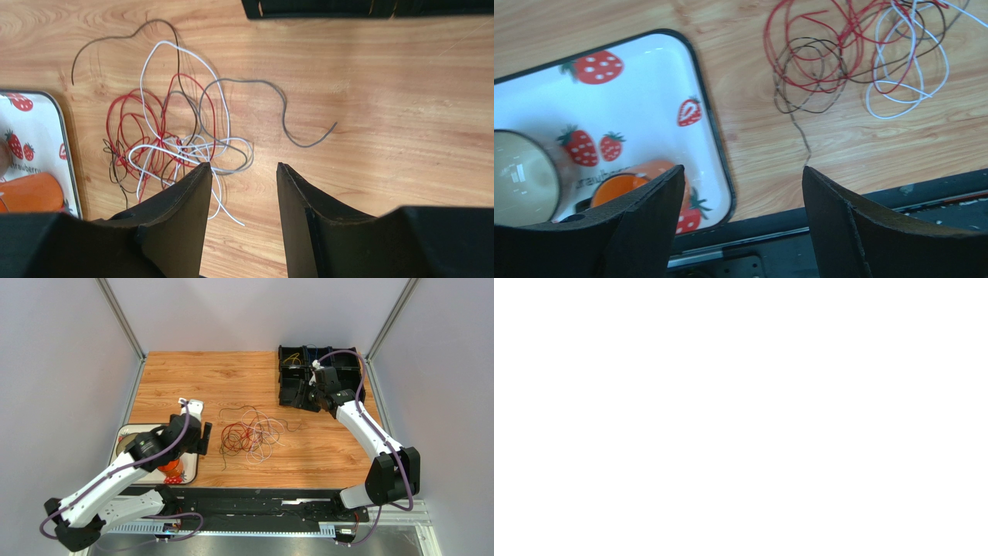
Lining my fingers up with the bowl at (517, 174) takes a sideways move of 30 centimeters to the left.
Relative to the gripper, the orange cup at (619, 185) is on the left.
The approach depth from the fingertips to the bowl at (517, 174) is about 9 centimeters.
